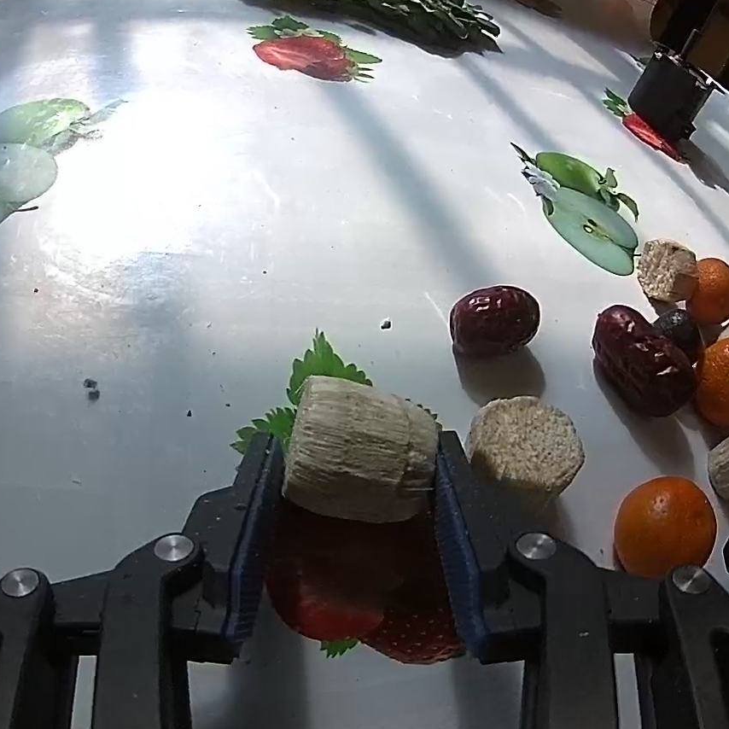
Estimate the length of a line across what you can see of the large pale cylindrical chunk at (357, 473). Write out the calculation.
True size ≈ 3.0 cm
Edges: (348, 519), (376, 390)
Size in pixels = √((376 - 348)² + (519 - 390)²) = 132 px
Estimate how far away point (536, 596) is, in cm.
6.7
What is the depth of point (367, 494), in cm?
10.6
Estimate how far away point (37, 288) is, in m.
0.140
